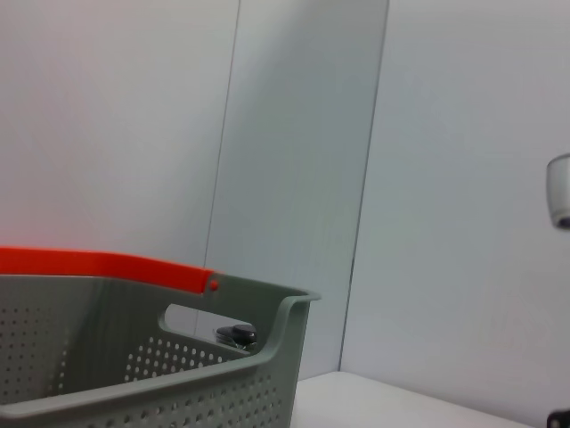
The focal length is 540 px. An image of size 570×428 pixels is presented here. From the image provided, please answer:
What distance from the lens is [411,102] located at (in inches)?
37.69

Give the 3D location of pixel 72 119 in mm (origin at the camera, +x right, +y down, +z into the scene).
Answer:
(-191, -92, 506)

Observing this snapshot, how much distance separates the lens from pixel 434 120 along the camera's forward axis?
3.066 feet

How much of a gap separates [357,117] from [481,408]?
1.694 feet

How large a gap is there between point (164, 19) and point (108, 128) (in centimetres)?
14.0

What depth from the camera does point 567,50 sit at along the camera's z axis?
2.777 ft

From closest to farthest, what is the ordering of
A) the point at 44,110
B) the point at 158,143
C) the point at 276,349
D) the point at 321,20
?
the point at 276,349, the point at 44,110, the point at 158,143, the point at 321,20

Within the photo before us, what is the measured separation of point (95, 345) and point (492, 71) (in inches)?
29.15

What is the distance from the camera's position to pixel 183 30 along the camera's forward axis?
0.606m

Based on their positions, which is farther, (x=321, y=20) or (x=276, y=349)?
(x=321, y=20)

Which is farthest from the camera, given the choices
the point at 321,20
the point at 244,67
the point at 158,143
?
the point at 321,20

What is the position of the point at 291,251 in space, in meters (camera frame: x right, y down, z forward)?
(0.019, 0.051, 0.819)

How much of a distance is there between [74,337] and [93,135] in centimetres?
19.1

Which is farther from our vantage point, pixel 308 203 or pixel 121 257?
pixel 308 203

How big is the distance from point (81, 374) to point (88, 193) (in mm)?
170

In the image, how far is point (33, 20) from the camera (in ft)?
1.535

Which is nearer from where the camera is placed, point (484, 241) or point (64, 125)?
point (64, 125)

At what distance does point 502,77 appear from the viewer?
34.99 inches

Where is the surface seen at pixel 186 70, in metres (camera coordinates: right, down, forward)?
(-0.105, -0.166, 0.615)

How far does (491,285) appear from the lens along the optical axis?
870 mm

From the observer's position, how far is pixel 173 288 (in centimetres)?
50.1

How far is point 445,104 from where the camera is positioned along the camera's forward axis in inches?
36.52

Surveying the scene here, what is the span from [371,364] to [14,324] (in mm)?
645
